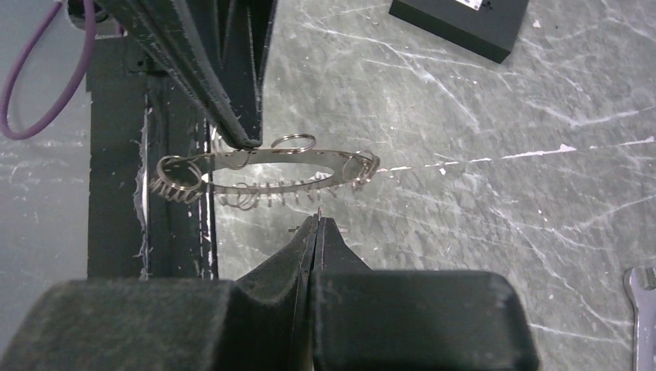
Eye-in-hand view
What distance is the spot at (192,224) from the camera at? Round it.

13 in.

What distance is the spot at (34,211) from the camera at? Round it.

13 in.

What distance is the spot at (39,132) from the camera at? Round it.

13 in.

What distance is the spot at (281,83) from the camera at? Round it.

15 in.

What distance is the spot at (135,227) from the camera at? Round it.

13 in.

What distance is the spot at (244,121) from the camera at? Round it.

6 in.

